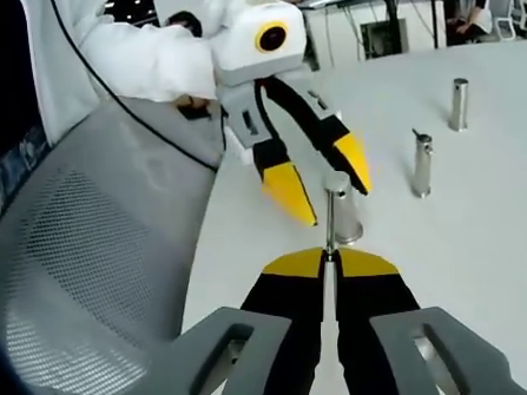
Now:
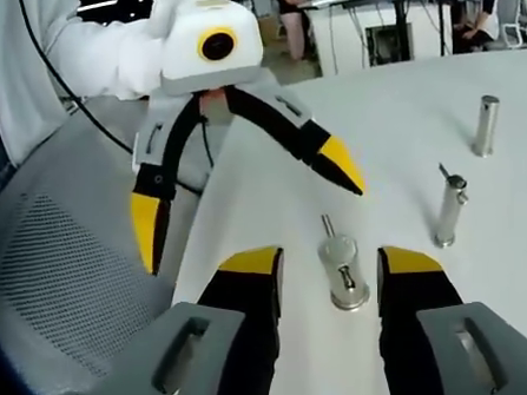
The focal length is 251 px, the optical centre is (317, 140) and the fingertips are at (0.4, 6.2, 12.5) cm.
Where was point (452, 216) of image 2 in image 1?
[423, 167]
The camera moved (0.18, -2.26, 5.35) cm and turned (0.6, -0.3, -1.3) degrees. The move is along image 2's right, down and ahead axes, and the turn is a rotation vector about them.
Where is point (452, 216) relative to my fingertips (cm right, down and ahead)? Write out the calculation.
Match in image 1: (423, 167)
Lens distortion: too large to triangulate
Depth ≈ 14.3 cm
Right of the camera ≈ 8.9 cm
Down from the camera ≈ 5.0 cm
From the fingertips = (right, down, depth) - fingertips = (8.9, 5.0, 14.3) - (0.4, 6.2, 12.5) = (8.5, -1.2, 1.8) cm
Between the fingers? no
